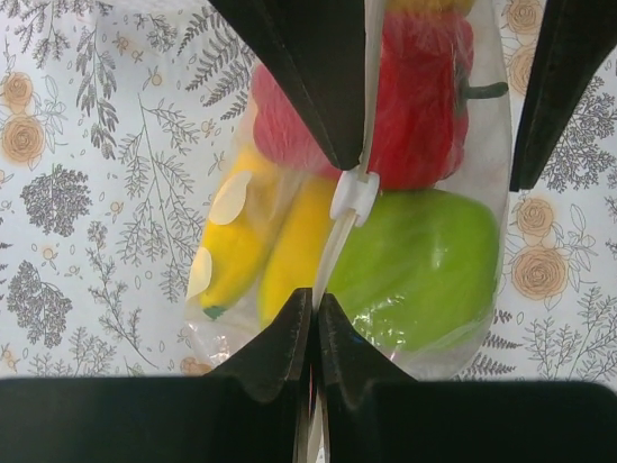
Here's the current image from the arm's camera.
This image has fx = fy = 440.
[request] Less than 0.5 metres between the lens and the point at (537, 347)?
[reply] Yes
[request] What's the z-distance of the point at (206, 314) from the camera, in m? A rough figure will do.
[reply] 0.20 metres
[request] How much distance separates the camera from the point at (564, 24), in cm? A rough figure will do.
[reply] 6 centimetres
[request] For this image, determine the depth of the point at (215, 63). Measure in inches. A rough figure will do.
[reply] 14 inches
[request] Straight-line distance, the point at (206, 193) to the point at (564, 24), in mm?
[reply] 313 millimetres
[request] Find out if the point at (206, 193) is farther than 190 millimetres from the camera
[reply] Yes
